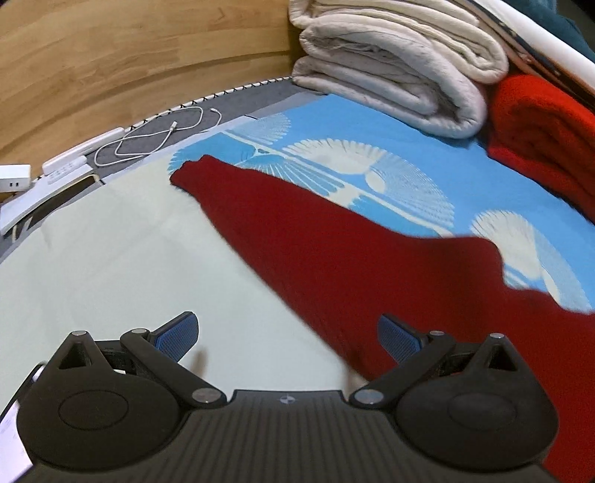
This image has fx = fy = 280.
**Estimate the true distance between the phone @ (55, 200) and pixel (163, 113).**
Approximately 13.4in.

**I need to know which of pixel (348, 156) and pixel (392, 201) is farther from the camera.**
I'd go with pixel (348, 156).

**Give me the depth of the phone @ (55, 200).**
That's 12.2in.

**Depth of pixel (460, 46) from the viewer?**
It's about 16.9in away.

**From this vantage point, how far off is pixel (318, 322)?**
8.4in, roughly.

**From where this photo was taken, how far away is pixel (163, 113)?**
I'd say 21.3in.

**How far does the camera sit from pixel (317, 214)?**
Maybe 11.0in.

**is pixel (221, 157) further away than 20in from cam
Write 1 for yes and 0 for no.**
0

